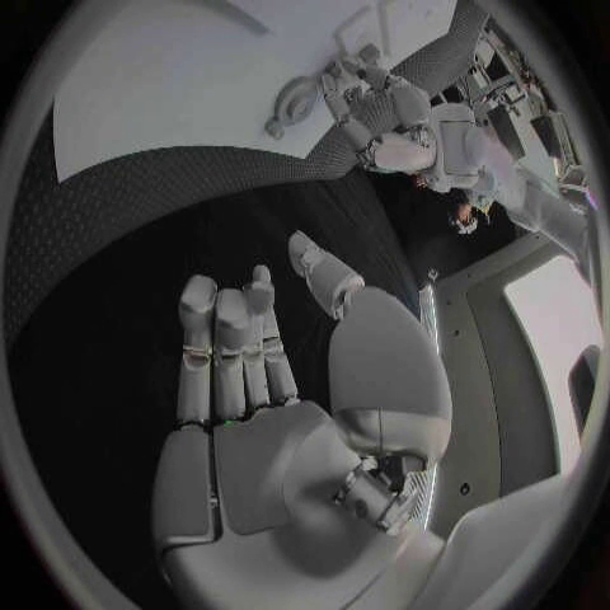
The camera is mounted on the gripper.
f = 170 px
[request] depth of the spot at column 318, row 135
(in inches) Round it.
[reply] 11 inches.
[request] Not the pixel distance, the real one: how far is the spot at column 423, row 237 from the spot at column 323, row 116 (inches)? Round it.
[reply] 109 inches.
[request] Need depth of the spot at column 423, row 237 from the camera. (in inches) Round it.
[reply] 87 inches.
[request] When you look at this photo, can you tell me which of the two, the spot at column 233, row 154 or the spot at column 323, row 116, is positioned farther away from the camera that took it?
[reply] The spot at column 323, row 116.
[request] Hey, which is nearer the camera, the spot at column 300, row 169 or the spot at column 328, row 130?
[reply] The spot at column 328, row 130.
